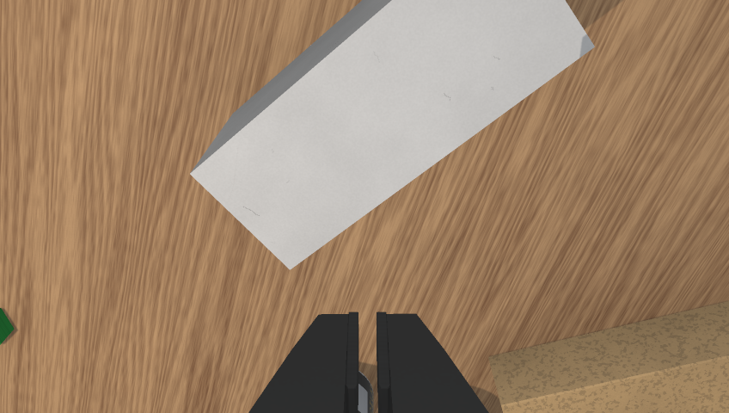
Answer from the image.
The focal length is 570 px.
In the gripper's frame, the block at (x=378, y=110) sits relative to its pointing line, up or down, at 12 mm up.
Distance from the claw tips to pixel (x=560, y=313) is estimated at 244 mm.
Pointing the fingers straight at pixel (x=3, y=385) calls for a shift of 221 mm to the left and 182 mm down.
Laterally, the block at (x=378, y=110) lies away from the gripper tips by 4 mm to the right.
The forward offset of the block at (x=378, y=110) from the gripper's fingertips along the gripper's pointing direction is 105 mm.
